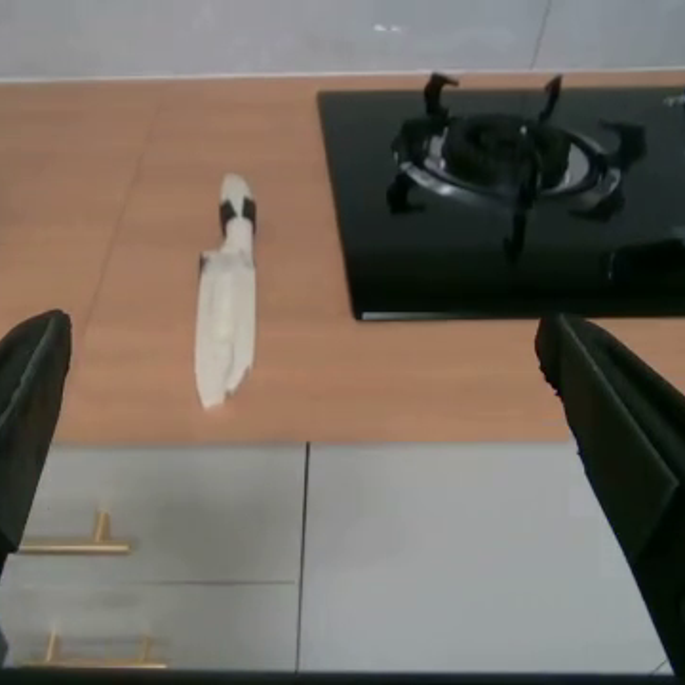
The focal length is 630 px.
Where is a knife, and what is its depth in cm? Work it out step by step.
Pixel: (229, 263)
Edges: (199, 291), (254, 292)
Size in the image = √((254 − 199)² + (292 − 291)²) = 55 px
Actual size ≈ 4.1 cm
Depth = focal length × actual size ÷ size in the image = 630 × 4.1 ÷ 55 = 47.0 cm
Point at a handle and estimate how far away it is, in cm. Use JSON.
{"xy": [101, 545], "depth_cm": 47.7}
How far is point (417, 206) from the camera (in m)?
0.55
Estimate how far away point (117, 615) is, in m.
0.63
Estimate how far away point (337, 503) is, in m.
0.47
